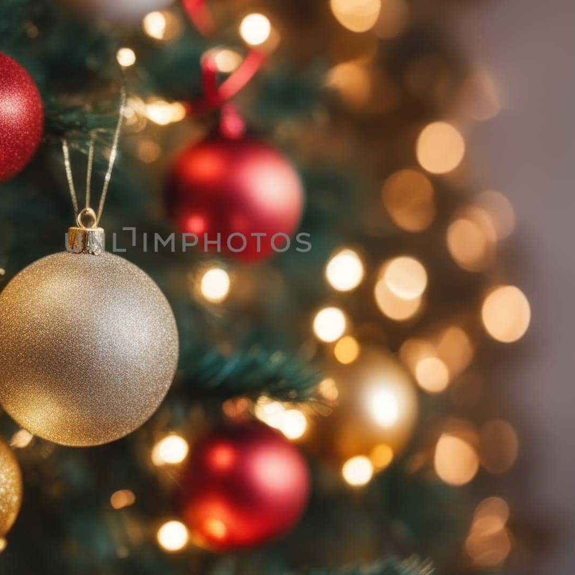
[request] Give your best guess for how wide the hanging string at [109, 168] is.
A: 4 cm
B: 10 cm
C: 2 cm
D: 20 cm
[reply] C
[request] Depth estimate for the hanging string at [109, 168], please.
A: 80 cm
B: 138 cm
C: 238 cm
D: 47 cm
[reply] D
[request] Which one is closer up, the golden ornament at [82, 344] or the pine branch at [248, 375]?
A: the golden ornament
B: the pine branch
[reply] A
